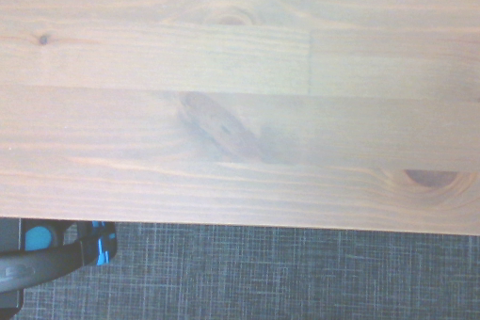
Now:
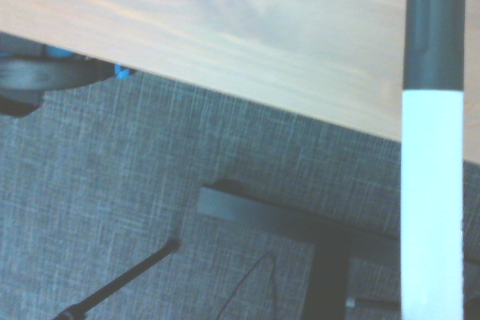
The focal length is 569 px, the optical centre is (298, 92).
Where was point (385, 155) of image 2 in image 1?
[380, 302]
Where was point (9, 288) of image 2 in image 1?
out of view
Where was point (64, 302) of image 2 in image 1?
out of view
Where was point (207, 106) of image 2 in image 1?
[182, 297]
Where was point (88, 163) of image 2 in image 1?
out of view
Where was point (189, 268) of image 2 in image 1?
out of view
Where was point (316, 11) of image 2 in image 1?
[310, 118]
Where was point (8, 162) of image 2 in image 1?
out of view
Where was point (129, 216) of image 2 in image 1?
out of view
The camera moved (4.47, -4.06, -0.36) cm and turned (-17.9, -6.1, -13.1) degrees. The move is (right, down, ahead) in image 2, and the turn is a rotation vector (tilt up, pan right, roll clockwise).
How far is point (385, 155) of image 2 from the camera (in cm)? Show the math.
Match in image 1: (380, 302)
Lens distortion: small
With the camera's turn undone = (380, 302) rotated by (17.9, 6.1, 13.1) degrees = (407, 137)
Parallax in x = 407 - 385 = 22 px
Pixels from centre = 407 - 298 = 109 px
Depth = (focal length · move right - pixels from centre · move ahead) / parallax = (569 · 4.47 - 109 · (-0.36)) / 22 = (2543.43 - (-39.24)) / 22 = 2582.67 / 22 = 117.4 cm
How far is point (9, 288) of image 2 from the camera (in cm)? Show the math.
Match in image 1: out of view, so can't triangulate
Depth by eye ≈ 136.9 cm
